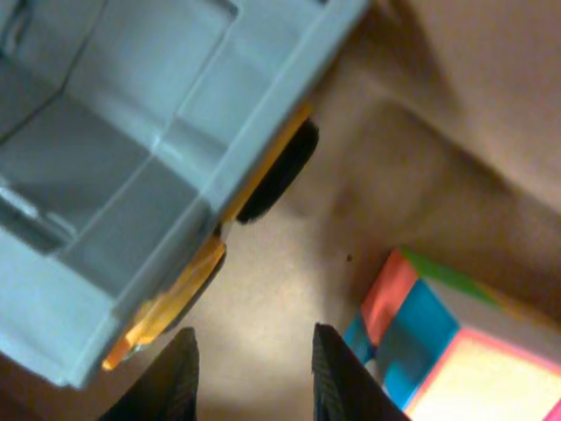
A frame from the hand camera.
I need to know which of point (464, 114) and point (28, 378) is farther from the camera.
Point (28, 378).

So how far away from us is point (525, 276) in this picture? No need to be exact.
About 127 millimeters.

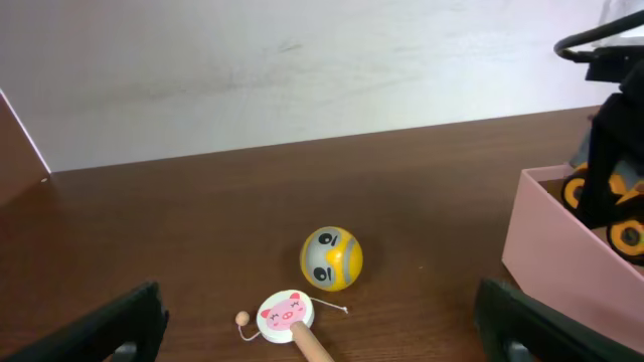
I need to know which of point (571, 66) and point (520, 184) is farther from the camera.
Point (571, 66).

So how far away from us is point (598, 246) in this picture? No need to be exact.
About 191 millimeters.

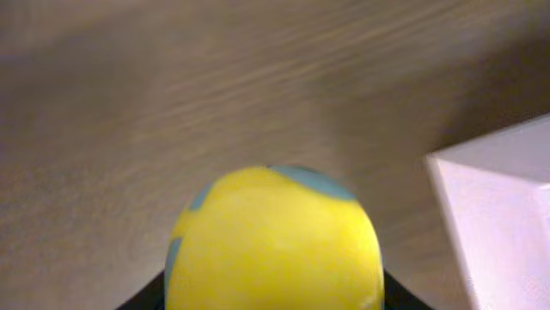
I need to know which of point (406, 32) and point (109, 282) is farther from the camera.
Point (109, 282).

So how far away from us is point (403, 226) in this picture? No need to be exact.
About 226 millimeters.

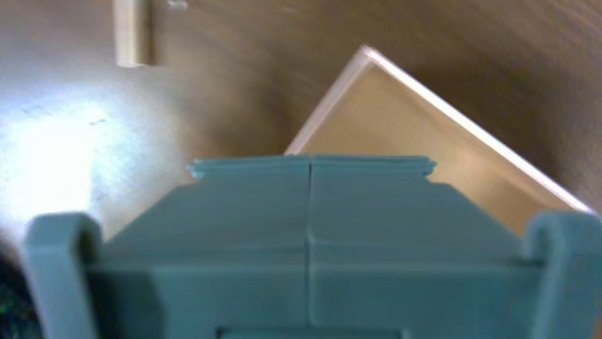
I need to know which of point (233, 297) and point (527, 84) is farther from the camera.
Point (527, 84).

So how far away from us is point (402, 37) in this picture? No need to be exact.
About 228 millimeters.

